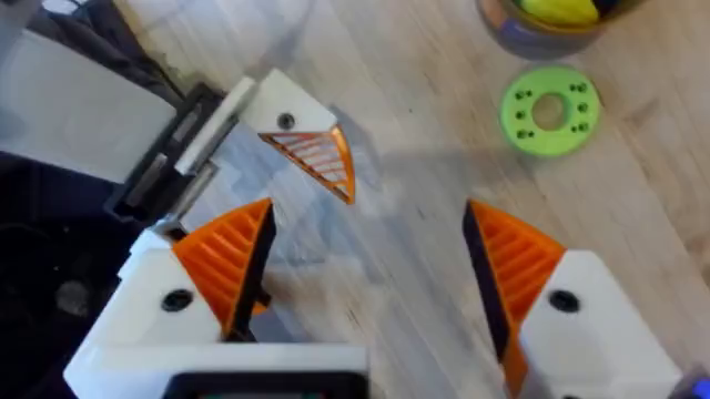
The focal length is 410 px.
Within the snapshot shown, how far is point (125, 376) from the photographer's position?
0.113m

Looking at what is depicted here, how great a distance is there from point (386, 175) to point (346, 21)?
163 mm

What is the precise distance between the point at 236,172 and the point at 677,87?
0.455 metres

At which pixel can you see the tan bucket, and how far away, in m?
(544, 27), 0.304 m

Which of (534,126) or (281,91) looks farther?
(534,126)

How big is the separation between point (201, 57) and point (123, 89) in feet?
0.793

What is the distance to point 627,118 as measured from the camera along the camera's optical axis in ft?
1.317

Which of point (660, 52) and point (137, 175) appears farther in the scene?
point (660, 52)

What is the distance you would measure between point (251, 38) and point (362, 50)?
0.118 m

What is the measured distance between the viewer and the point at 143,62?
43.3 centimetres

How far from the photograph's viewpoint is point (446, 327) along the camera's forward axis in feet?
1.470

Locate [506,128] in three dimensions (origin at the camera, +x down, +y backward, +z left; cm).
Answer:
(-6.4, -39.5, -14.3)

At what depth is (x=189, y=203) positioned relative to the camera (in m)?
0.269

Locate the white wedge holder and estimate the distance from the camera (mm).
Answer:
[291,120], 259 mm

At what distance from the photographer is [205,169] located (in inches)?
10.58

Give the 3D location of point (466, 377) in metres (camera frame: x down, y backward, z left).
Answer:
(0.206, -0.453, -0.119)

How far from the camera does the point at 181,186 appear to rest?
0.259 meters

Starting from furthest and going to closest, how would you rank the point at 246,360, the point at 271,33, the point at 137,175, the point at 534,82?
the point at 271,33 > the point at 534,82 > the point at 137,175 > the point at 246,360

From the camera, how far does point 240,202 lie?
45.1 cm

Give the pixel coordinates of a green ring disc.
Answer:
(549,108)
